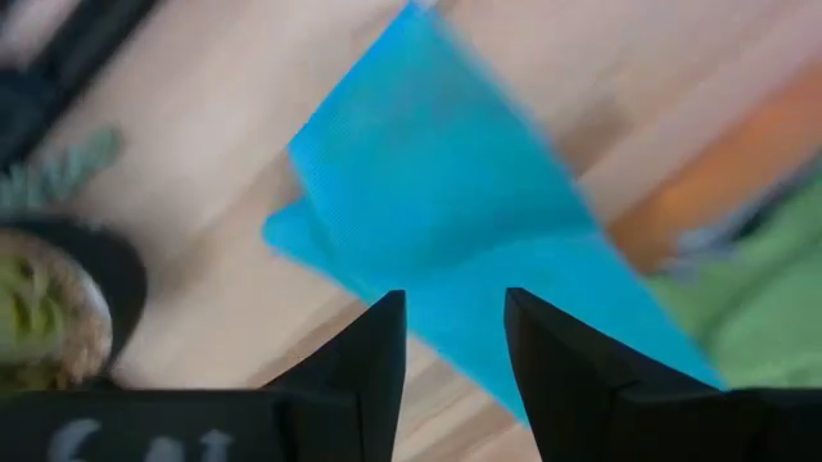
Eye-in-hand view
How far to go forward till I'm level with the green towel located at x=746, y=307? Tell me briefly.
Looks like 8.1 centimeters.
What is the lateral distance, with direction, from the gripper tips to the green towel located at x=746, y=307? Tell me briefly.
That's 15.2 centimeters right.
up or down in the picture so the gripper points at the green towel located at x=746, y=307
Tell me briefly.
Down, in its own frame.
What is the separation between the fingertips and the blue towel located at x=441, y=213? Tell me briefly.
roughly 12.8 centimeters
